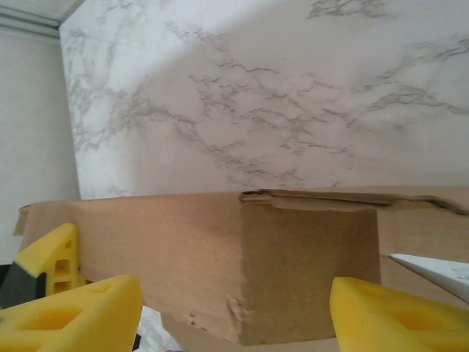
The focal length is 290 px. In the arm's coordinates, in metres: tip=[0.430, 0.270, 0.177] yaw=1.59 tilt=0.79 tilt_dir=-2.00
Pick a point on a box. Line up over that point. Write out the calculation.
Box: at (242, 267)
Where the gripper would land: (236, 289)
Error right in the picture ≈ 0.004 m
Error up in the picture ≈ 0.010 m
Picture right, in the arm's axes = (cos(yaw), sin(yaw)) = (cos(1.59), sin(1.59)) = (-0.019, 1.000)
Picture up, in the arm's axes = (-sin(yaw), cos(yaw)) = (-1.000, -0.019)
Move = error right · picture right + error up · picture up = 0.004 · (-0.019, 1.000) + 0.010 · (-1.000, -0.019) = (-0.010, 0.004) m
Goal = tip + move = (0.430, 0.270) + (-0.010, 0.004) = (0.420, 0.274) m
Length of the move = √((-0.010)² + 0.004²) = 0.011 m
Lined up before the move (within 0.02 m)? 0.011 < 0.02, so yes
